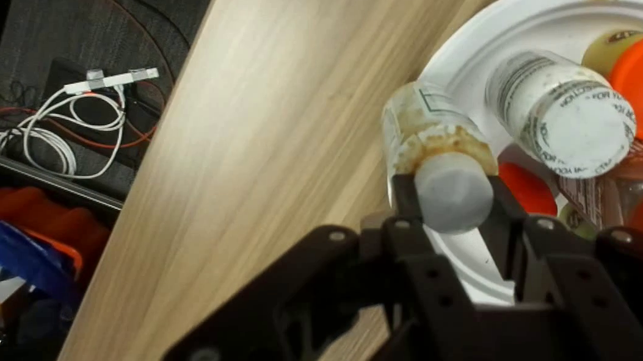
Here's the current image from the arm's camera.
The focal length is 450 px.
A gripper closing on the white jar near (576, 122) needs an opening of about 44 mm.
